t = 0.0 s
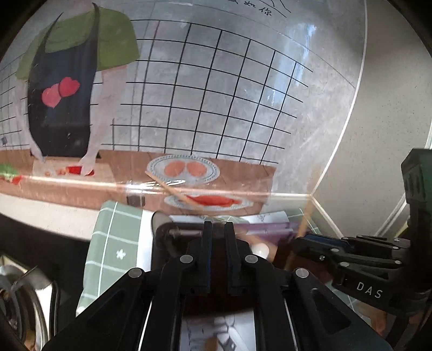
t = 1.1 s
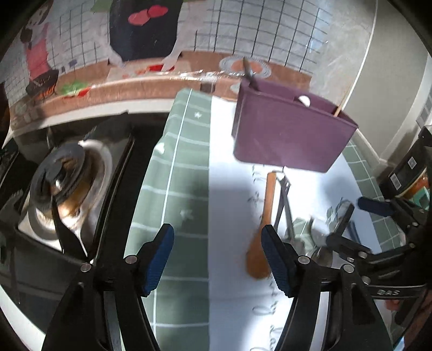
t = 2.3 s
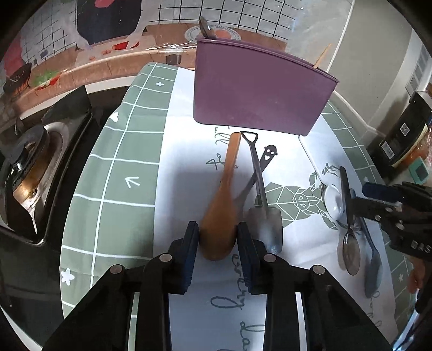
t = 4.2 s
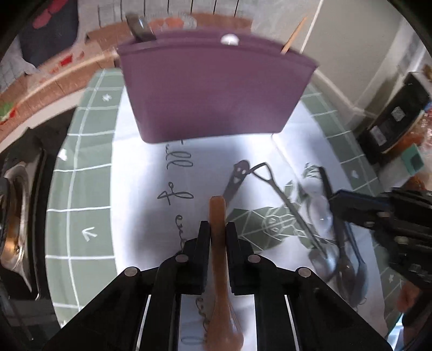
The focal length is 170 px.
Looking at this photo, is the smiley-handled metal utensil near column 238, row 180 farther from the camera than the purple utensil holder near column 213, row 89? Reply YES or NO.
YES
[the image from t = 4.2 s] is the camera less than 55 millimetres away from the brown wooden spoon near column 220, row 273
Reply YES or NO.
NO
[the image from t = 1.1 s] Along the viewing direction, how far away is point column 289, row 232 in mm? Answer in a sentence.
Looking through the camera, point column 289, row 232 is about 184 millimetres away.
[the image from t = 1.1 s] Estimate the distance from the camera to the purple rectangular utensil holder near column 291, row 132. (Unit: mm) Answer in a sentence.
The camera sees the purple rectangular utensil holder near column 291, row 132 at a depth of 194 millimetres.
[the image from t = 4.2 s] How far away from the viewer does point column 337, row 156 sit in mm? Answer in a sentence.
The range from the camera to point column 337, row 156 is 207 millimetres.
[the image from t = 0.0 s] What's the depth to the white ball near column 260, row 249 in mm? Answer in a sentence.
The depth of the white ball near column 260, row 249 is 161 millimetres.
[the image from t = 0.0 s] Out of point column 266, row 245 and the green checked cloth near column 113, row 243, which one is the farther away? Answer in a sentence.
Checking point column 266, row 245 against the green checked cloth near column 113, row 243, the farther from the camera turns out to be the green checked cloth near column 113, row 243.
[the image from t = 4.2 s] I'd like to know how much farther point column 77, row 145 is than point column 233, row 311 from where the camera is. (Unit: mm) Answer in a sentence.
Along the optical axis, point column 77, row 145 is offset behind point column 233, row 311 by 38 millimetres.
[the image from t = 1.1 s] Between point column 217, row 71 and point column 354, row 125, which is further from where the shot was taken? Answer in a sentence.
Measured from the camera, the farther of point column 354, row 125 and point column 217, row 71 is point column 217, row 71.
